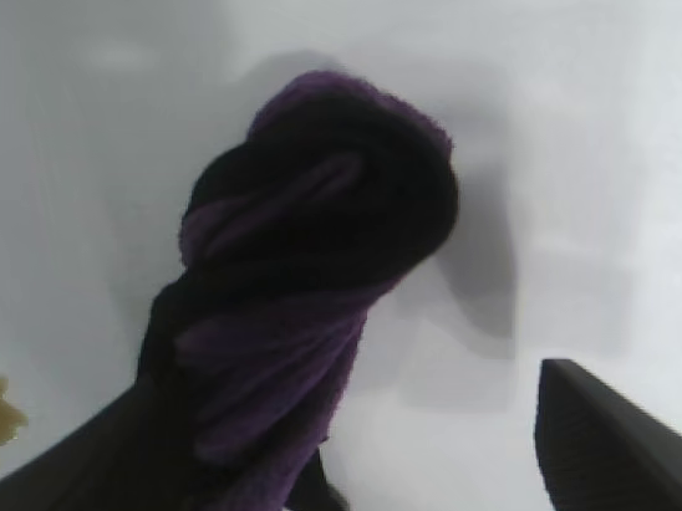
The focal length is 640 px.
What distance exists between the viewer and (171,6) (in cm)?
13.4

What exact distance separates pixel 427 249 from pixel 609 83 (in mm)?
52

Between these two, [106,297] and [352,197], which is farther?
[106,297]

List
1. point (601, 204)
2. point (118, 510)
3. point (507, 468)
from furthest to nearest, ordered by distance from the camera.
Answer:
point (507, 468)
point (601, 204)
point (118, 510)

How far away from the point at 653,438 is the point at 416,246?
43mm

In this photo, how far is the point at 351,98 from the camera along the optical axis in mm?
107

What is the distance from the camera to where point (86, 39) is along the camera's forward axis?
0.140 m

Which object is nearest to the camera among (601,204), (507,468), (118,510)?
(118,510)

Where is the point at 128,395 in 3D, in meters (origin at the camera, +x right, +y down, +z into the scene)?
(-0.034, 0.023, 0.105)

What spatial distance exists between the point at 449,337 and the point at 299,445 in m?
0.041

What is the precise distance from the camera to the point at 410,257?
0.104 meters

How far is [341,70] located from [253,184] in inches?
1.34

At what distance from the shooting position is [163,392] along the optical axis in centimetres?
10.6

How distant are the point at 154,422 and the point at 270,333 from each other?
23 mm

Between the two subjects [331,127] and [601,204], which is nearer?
[331,127]

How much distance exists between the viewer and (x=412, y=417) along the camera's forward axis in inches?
6.09

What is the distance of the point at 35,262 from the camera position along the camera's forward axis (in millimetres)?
162

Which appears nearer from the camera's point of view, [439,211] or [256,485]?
[439,211]

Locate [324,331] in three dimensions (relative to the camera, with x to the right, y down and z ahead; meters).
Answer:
(-0.003, 0.013, 0.112)

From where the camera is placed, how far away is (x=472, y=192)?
0.438 ft

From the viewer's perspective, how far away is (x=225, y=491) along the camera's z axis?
13.3 centimetres

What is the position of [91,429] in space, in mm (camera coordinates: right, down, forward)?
(-36, 25, 94)

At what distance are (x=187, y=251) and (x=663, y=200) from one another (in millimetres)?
94
